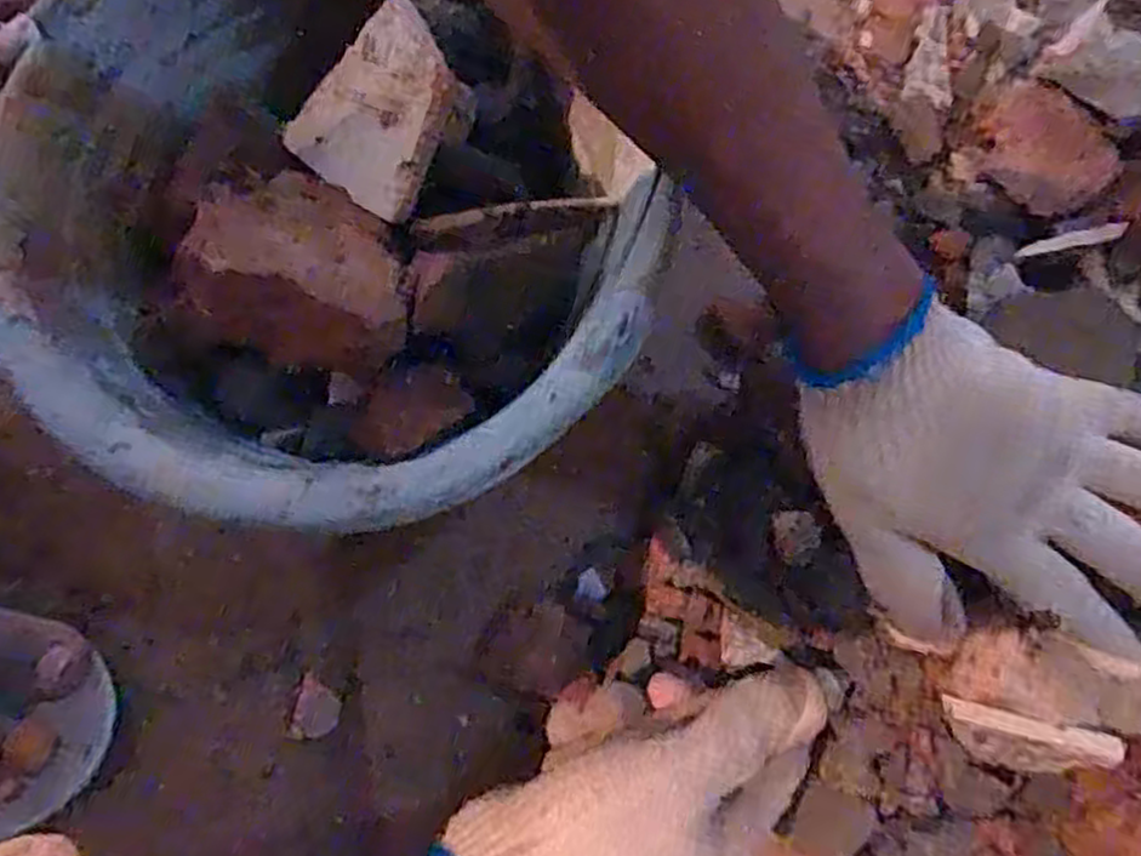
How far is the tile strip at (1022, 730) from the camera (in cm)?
37.8
